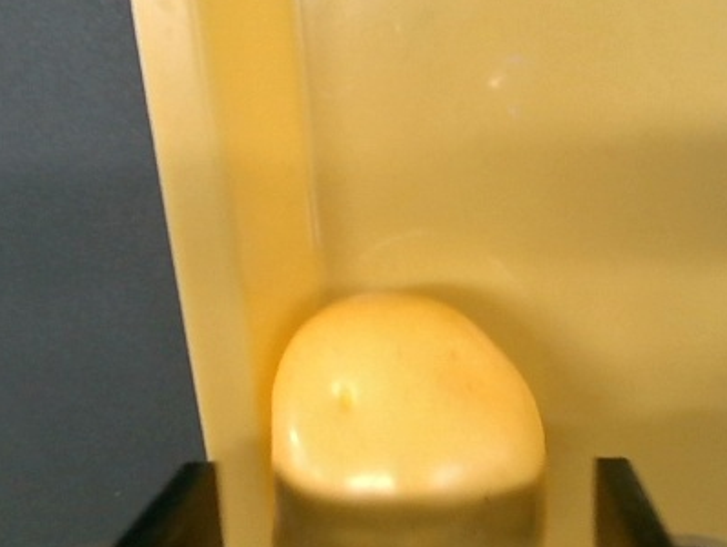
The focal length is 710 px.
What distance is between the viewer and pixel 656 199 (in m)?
0.161

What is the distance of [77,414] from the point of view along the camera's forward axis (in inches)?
8.72

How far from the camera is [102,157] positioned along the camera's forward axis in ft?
0.633

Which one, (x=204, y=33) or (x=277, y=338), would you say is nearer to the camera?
(x=204, y=33)

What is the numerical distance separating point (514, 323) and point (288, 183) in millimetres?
66

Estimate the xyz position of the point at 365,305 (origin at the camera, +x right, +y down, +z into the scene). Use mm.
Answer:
(1, 7, 162)

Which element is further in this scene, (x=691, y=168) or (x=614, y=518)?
(x=691, y=168)

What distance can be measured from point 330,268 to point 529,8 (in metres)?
0.080

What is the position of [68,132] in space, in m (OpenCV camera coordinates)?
(-0.076, -0.037, 0.193)

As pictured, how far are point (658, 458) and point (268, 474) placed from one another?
0.101m

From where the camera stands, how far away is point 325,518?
0.151 metres

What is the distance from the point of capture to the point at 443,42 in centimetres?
16.1

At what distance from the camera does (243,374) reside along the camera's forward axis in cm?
17.0

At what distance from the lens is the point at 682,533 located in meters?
0.187

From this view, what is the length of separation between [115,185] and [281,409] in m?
0.079

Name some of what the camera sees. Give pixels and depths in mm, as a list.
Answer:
- yellow-tan potato (407, 418): 145 mm

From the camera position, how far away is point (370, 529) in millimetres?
148
